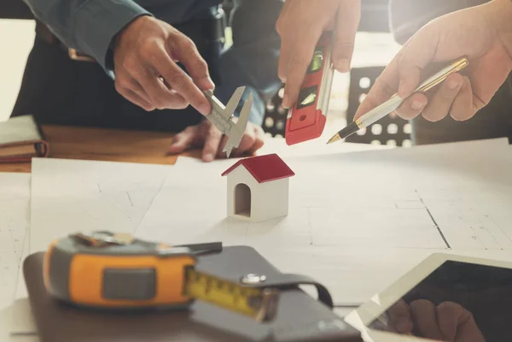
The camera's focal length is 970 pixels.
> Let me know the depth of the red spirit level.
Around 0.79 m.
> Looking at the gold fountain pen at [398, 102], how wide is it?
The gold fountain pen at [398, 102]: about 0.01 m.
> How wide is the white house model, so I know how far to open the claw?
0.06 m or so.
